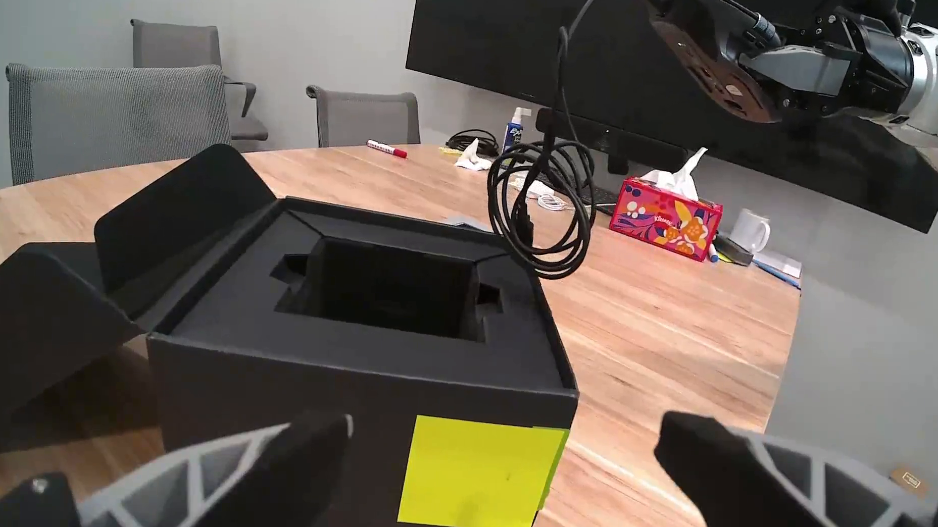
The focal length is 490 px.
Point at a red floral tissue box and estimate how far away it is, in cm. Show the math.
Pixel: (662, 218)
Edges: (617, 203), (714, 234)
Span in pixels = √((714 - 617)² + (234 - 203)²) = 102 px
Physical span ≈ 22.5 cm
Distance = focal length × physical span / span in pixels = 490 × 22.5 / 102 = 108.1 cm
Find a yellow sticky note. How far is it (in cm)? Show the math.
Pixel: (474, 475)
Edges: (407, 468), (549, 482)
Span in pixels = √((549 - 407)² + (482 - 468)²) = 143 px
Physical span ≈ 7.8 cm
Distance = focal length × physical span / span in pixels = 490 × 7.8 / 143 = 26.7 cm
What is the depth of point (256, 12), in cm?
221.5
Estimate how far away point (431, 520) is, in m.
0.272
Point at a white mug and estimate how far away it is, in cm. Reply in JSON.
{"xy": [752, 232], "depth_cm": 123.6}
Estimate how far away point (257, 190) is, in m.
0.393
